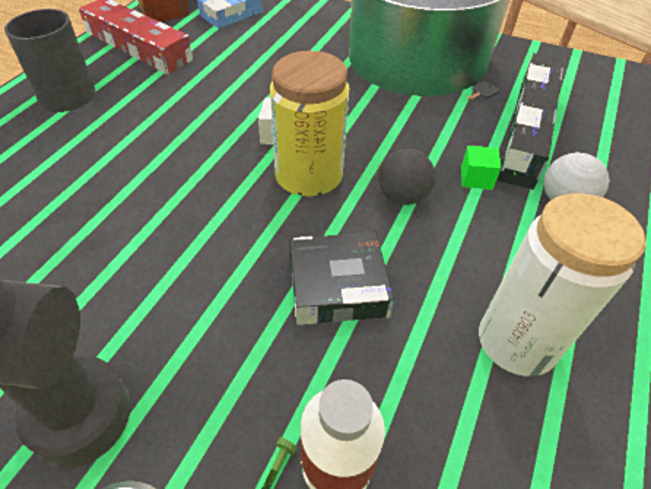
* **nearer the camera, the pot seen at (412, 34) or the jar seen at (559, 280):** the jar
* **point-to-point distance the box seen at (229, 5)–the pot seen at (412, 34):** 32 cm
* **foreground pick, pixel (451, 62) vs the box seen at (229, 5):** pixel (451, 62)
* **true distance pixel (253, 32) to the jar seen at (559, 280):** 61 cm
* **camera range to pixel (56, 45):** 56 cm
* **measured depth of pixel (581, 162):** 49 cm
